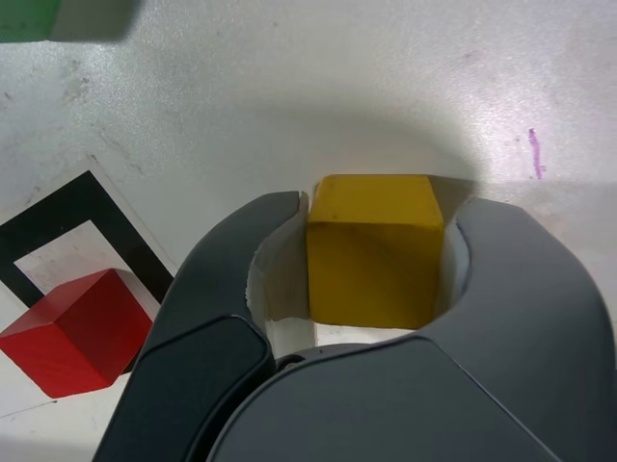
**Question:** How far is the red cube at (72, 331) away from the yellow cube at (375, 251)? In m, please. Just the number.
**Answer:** 0.134

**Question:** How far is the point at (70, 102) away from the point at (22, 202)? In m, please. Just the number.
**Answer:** 0.062

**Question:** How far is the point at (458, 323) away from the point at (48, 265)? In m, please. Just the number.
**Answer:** 0.205

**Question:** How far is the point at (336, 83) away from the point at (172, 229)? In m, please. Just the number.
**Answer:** 0.096

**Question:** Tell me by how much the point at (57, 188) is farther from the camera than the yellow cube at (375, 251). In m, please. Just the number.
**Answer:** 0.060

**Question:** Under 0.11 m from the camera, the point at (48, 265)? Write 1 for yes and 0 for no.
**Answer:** 0

